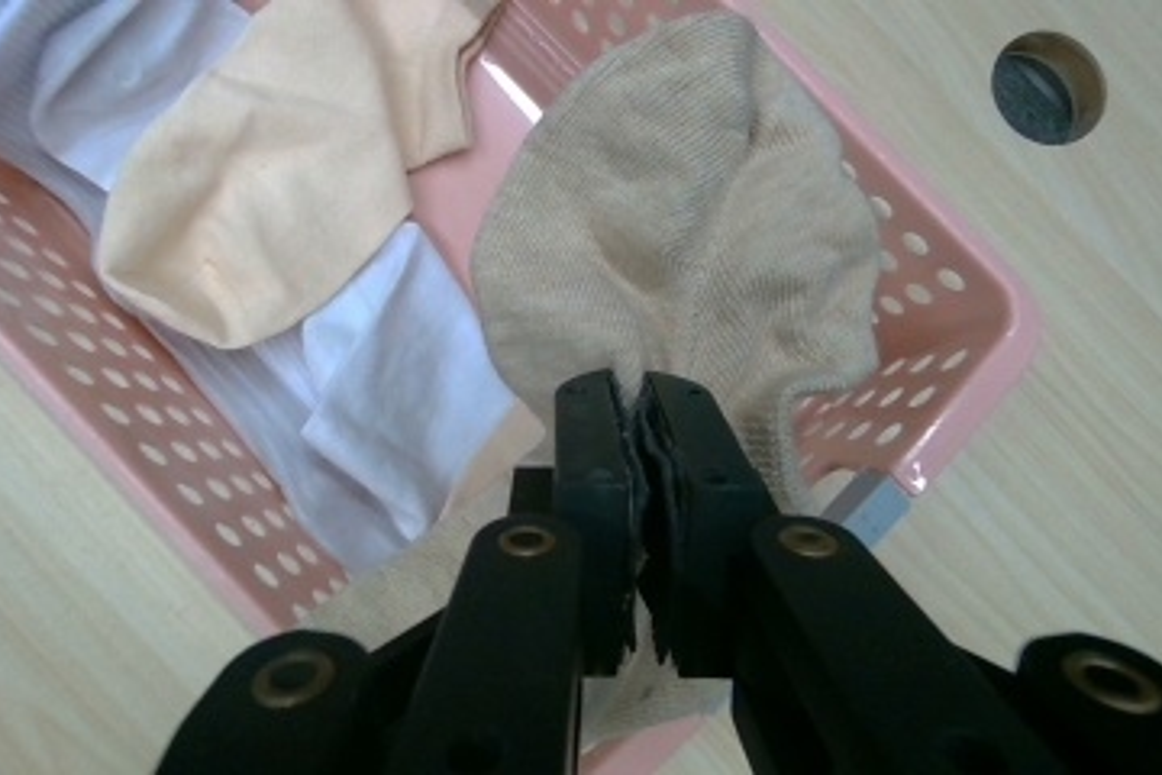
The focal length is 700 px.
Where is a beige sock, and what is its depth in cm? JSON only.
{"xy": [263, 201], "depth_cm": 24.1}
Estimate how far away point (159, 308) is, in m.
0.217
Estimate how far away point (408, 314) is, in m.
0.243
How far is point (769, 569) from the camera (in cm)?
6.7
